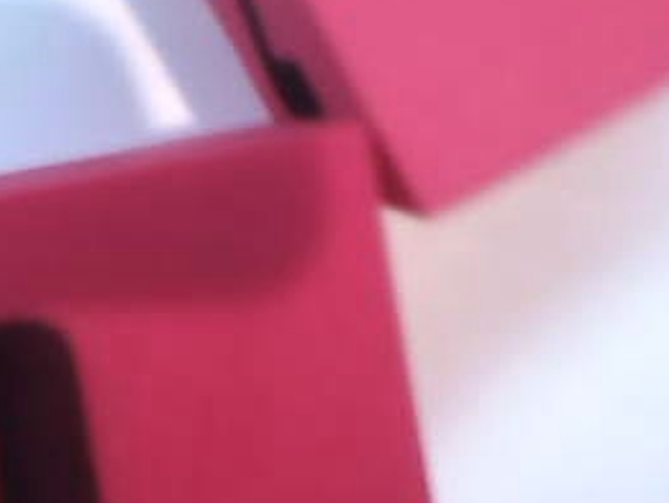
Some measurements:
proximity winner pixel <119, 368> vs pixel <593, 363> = Pixel <119, 368>.
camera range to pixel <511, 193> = 13.2 cm.
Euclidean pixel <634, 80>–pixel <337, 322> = 2.6 cm.
